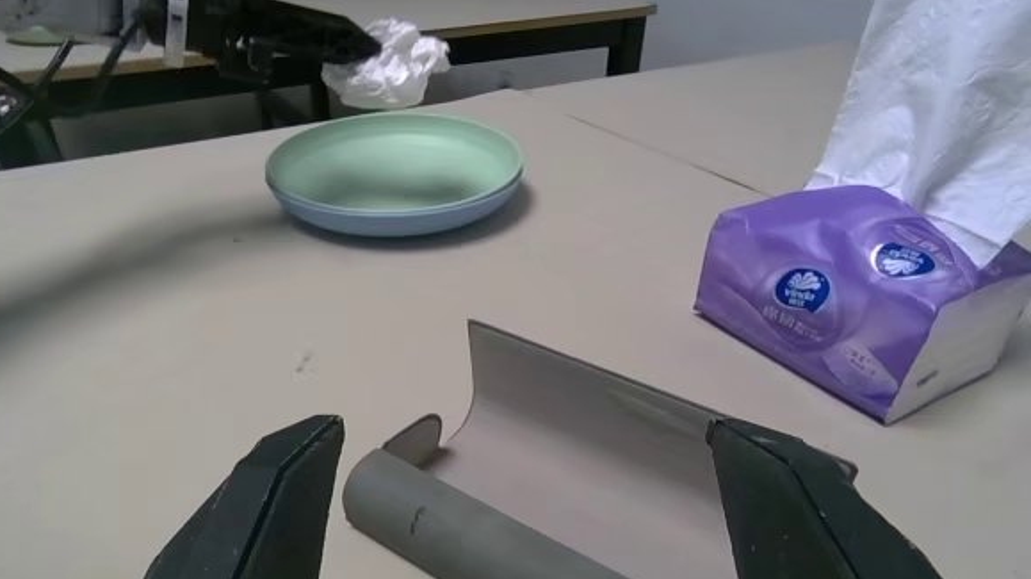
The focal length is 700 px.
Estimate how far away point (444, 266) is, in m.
0.445
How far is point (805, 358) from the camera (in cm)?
33.8
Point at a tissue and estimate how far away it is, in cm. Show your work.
Position in the image: (392, 81)
Endpoints: (350, 106), (419, 36)
Apparent size = sqrt((419 - 350)**2 + (106 - 36)**2) = 98 px
Real size ~ 6.2 cm
Depth = focal length * real size / apparent size = 700 * 6.2 / 98 = 44.3 cm
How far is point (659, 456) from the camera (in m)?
0.271
